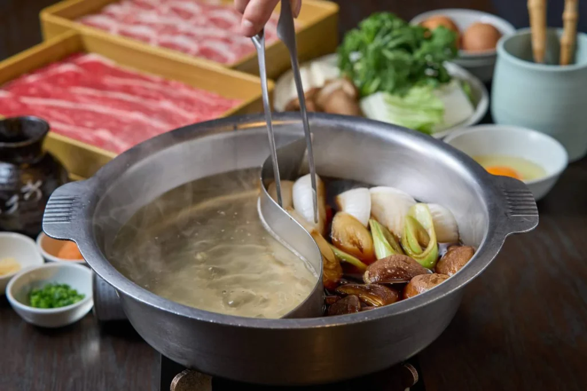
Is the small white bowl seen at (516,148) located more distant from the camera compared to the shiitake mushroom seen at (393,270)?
yes
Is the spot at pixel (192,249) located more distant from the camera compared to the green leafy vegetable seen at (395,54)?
no
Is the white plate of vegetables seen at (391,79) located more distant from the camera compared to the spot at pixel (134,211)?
yes
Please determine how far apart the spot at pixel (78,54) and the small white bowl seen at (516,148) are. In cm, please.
51
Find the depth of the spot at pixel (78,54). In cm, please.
112
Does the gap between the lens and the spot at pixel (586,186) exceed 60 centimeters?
yes
